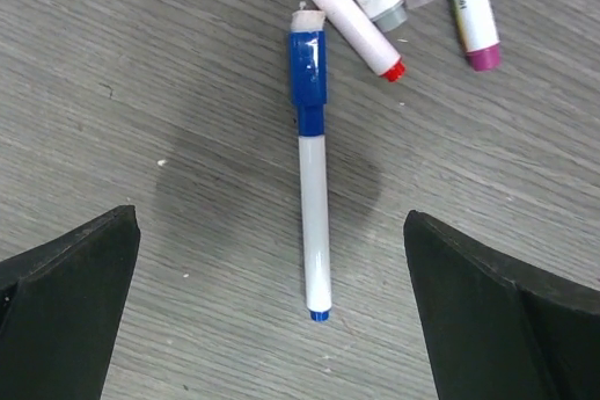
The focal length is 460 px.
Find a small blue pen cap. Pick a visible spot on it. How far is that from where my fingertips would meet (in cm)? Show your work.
Where the fingertips would meet: at (270, 219), depth ≈ 14.9 cm
Small blue pen cap: at (308, 75), depth ≈ 14.4 cm
Forward = object depth - fingertip depth = 14.4 - 14.9 = -0.5 cm
Right of the fingertips ≈ 1.2 cm
Down from the fingertips ≈ -4.6 cm
Distance = √(forward² + right² + down²) = √((-0.5)² + 1.2² + (-4.6)²) = 4.8 cm
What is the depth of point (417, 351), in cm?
19.0
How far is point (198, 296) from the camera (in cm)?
17.7
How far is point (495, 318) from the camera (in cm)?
8.9
